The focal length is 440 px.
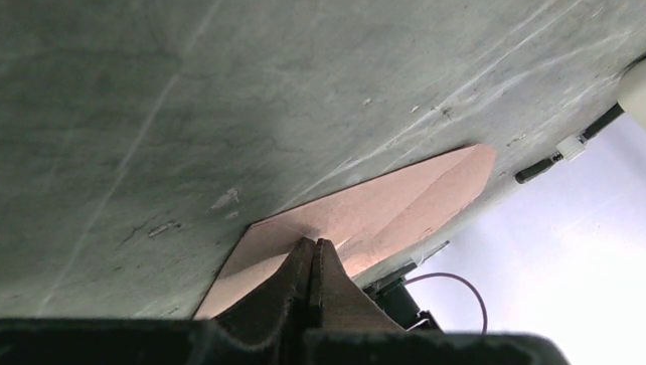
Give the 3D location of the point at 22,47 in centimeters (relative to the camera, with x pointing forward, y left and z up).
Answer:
(3.7, 2.5, 1.1)

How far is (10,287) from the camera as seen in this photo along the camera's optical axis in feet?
0.22

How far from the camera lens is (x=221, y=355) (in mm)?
38

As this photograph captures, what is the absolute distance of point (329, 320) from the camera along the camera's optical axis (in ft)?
0.26

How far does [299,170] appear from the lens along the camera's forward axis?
95mm

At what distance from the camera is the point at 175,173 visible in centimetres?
6.7

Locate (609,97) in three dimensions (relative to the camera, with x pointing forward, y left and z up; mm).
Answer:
(325, -219, 65)

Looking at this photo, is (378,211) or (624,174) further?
(624,174)

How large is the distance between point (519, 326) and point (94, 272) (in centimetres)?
91.4

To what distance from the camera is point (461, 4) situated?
0.241 ft

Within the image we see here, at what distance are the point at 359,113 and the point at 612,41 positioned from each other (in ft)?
0.46

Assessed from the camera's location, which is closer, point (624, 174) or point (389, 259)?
point (389, 259)

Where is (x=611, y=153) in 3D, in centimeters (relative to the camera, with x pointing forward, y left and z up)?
(76.0, -51.6, 5.2)

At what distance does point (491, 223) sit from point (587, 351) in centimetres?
28.8

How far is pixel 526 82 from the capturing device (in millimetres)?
146

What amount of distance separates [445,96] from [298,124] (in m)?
0.05

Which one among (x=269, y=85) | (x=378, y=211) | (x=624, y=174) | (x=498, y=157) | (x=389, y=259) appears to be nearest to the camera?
(x=269, y=85)

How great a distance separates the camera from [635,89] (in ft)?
0.80

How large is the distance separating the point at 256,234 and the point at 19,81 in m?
0.08

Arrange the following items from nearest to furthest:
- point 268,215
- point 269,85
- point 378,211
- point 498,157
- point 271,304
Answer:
point 269,85 < point 271,304 < point 268,215 < point 378,211 < point 498,157

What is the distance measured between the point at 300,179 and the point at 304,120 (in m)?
0.03

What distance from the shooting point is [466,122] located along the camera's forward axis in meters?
0.14

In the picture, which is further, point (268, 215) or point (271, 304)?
point (268, 215)
